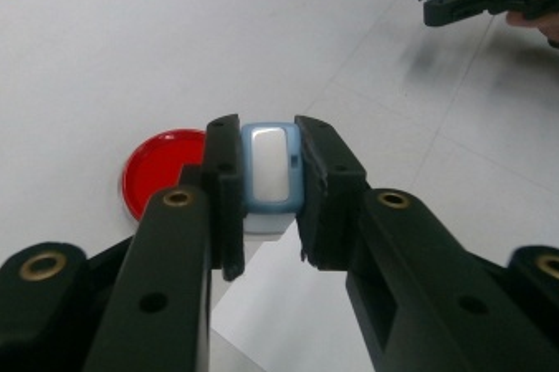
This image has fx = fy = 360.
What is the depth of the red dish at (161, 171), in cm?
23.2
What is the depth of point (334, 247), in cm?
9.0
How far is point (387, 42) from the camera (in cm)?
32.8
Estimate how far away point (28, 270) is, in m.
0.061
